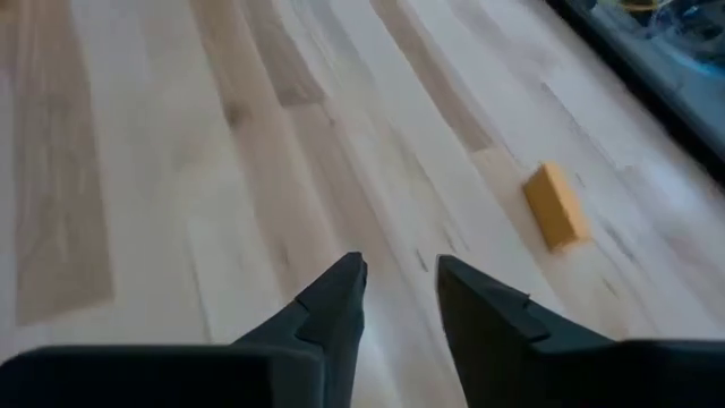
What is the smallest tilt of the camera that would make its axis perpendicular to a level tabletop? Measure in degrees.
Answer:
31
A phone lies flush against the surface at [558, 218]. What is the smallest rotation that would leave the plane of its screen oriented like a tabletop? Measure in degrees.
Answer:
82
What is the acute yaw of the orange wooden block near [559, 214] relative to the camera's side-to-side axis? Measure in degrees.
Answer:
77
